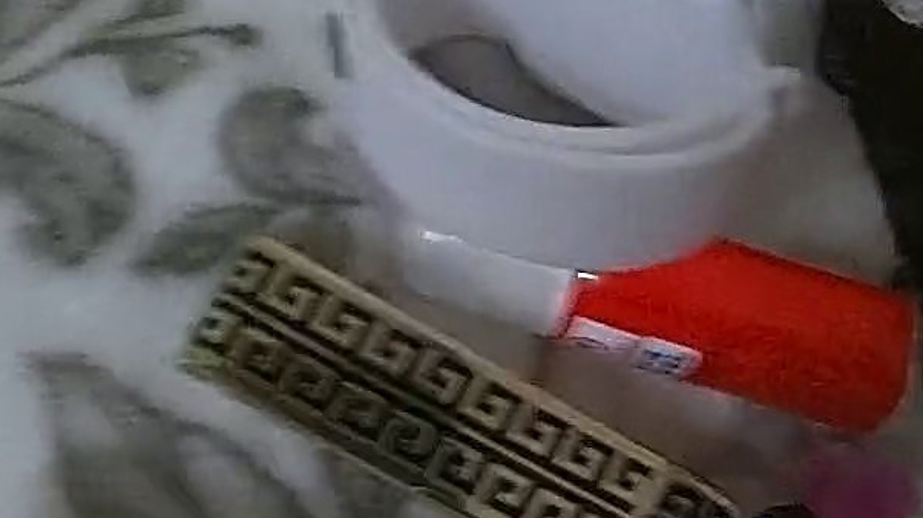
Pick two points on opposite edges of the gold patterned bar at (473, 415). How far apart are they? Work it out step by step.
Actual size ≈ 1.9 cm
Endpoints: (427, 499), (499, 369)
Apparent size = √((499 - 427)² + (499 - 369)²) = 149 px
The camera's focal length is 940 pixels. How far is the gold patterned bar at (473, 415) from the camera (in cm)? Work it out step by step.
Depth = focal length × actual size / apparent size = 940 × 1.9 / 149 = 12.0 cm
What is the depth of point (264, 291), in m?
0.120
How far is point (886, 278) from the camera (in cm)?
13.9
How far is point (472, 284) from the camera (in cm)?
12.4
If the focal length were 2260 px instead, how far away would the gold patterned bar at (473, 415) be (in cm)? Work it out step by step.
Depth = focal length × actual size / apparent size = 2260 × 1.9 / 149 = 28.8 cm
